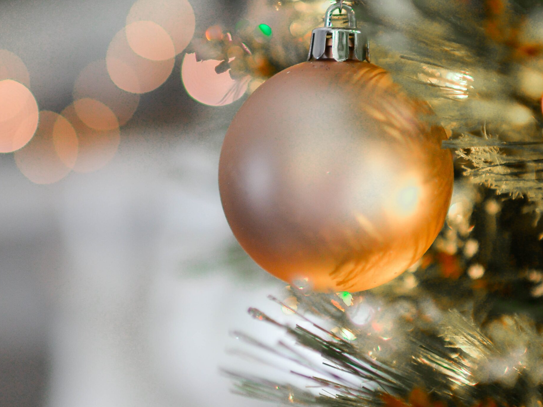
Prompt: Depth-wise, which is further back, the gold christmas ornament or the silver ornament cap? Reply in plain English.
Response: The silver ornament cap is farther.

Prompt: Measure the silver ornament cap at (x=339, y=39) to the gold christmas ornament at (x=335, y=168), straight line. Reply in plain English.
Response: Best guess: 4.1 cm.

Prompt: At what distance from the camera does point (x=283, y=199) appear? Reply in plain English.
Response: Point (x=283, y=199) sits about 13.9 cm away.

